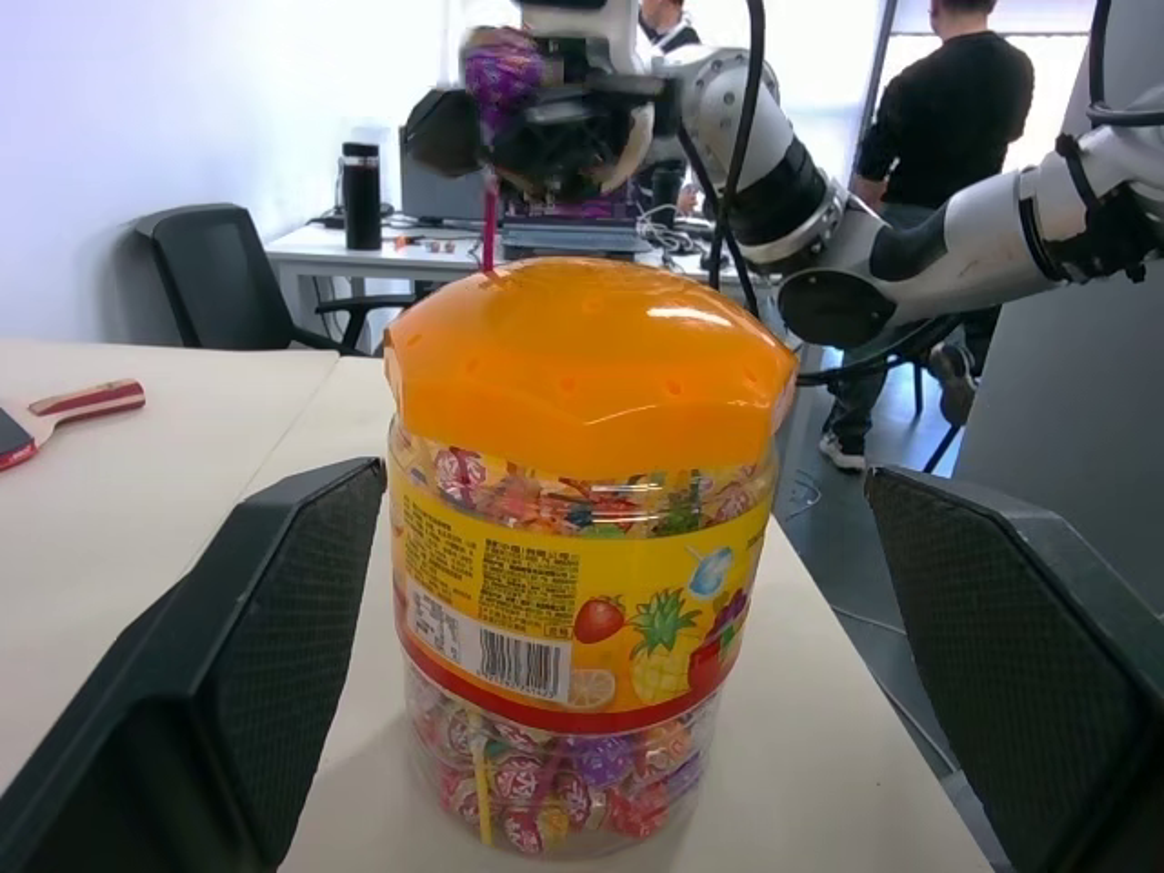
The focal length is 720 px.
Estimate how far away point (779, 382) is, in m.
0.200
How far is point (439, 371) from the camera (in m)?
0.186
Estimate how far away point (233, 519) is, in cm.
7.3
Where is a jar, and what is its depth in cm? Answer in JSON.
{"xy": [592, 404], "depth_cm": 17.1}
